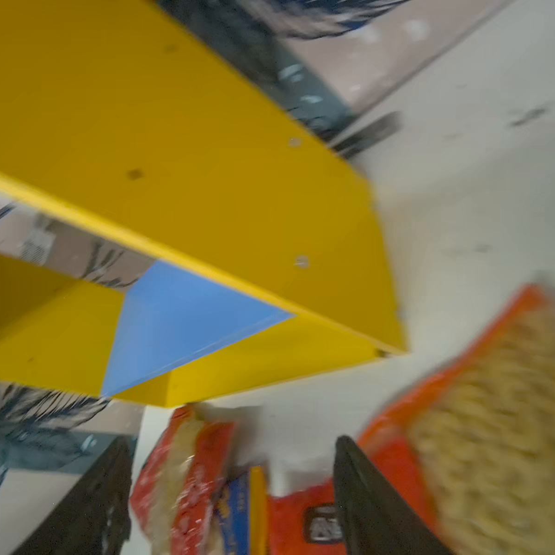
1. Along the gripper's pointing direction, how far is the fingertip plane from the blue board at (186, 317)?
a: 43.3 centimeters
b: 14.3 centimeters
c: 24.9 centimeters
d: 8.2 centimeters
c
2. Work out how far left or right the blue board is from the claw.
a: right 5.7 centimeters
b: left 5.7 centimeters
b
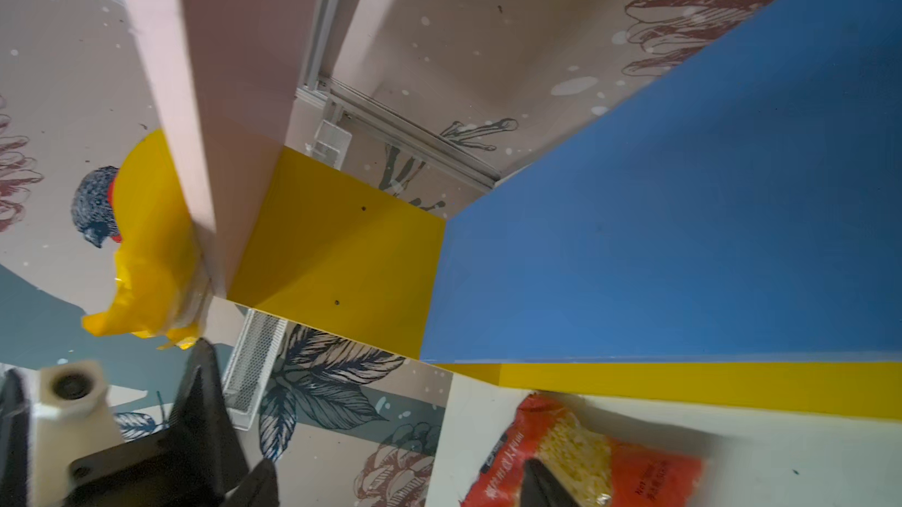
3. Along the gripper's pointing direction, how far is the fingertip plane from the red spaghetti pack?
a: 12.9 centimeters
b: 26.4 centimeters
a
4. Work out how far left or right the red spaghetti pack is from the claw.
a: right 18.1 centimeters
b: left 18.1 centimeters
a
